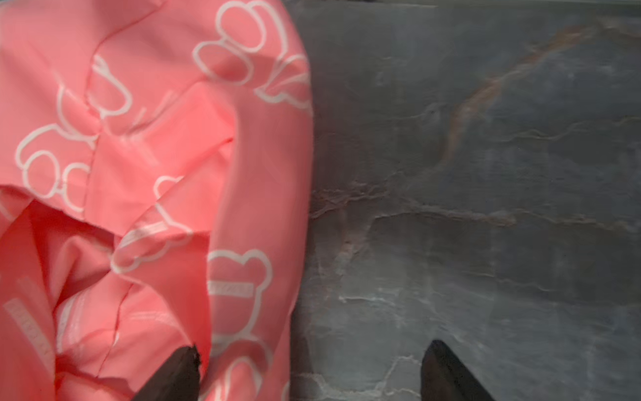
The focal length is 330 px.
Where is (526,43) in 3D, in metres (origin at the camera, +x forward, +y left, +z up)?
(0.156, -0.095, 0.068)

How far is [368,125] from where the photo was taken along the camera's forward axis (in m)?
0.166

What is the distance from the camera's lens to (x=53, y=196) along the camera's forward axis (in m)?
0.138

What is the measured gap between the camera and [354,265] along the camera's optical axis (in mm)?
159

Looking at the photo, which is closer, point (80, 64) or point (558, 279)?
point (80, 64)

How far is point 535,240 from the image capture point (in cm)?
14.5

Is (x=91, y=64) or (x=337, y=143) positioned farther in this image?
(x=337, y=143)

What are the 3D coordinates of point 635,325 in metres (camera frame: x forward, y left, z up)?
(0.135, -0.121, -0.045)

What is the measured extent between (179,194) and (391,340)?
108 mm

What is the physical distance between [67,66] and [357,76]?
127 millimetres

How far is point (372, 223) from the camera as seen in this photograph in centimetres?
16.0

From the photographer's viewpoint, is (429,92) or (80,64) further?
(429,92)

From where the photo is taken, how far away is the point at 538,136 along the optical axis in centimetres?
15.0

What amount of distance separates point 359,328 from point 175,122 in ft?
0.376

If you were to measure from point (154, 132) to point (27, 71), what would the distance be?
0.188 ft

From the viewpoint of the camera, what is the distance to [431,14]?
167mm

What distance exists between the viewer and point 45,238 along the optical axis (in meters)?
0.167
